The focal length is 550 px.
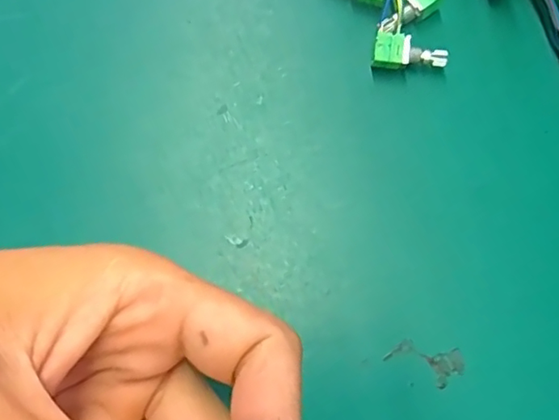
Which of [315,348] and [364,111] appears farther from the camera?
[364,111]

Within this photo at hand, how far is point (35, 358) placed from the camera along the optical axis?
12.7cm

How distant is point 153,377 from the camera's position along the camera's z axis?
147 millimetres

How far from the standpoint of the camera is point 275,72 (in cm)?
21.7

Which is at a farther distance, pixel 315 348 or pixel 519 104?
pixel 519 104

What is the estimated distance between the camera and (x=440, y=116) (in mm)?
217

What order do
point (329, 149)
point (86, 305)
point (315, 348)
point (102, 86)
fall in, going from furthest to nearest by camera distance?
point (102, 86) > point (329, 149) > point (315, 348) > point (86, 305)

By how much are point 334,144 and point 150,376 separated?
110mm

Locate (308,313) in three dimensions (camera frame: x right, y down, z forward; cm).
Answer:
(1.0, 3.6, 19.0)

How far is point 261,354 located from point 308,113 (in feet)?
0.35

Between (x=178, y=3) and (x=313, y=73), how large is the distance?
1.03 m

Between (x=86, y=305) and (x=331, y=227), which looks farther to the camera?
(x=331, y=227)

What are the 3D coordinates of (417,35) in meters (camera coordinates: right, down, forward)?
(0.055, -0.070, 0.221)

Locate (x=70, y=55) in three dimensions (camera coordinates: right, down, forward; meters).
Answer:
(-0.446, -0.330, 1.177)

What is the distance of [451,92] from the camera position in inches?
8.61

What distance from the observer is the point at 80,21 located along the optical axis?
115.0 cm

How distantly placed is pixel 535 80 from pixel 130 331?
180mm

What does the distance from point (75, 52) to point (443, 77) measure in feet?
3.65

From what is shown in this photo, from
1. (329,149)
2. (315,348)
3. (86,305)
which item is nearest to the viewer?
(86,305)

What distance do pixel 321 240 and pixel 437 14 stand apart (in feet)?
0.35

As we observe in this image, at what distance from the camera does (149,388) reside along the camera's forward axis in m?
0.15

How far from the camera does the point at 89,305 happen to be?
134mm

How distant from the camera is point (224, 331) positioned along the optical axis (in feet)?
0.46
